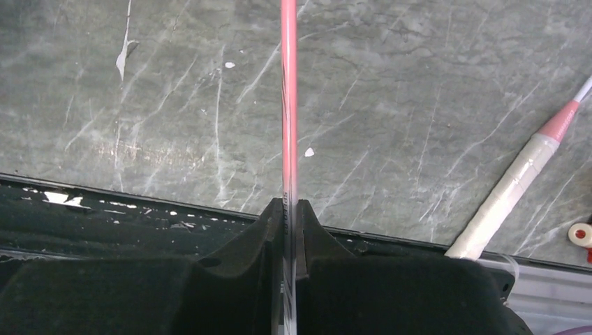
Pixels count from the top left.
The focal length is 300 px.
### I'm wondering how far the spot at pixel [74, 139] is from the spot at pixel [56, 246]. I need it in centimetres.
~10.4 cm.

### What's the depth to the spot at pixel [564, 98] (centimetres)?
~31.7 cm.

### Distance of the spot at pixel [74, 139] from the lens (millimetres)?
~260 mm.

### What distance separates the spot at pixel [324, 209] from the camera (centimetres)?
~31.1 cm.

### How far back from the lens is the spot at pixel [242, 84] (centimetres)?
~26.7 cm.

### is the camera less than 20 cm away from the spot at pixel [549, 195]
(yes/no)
No.

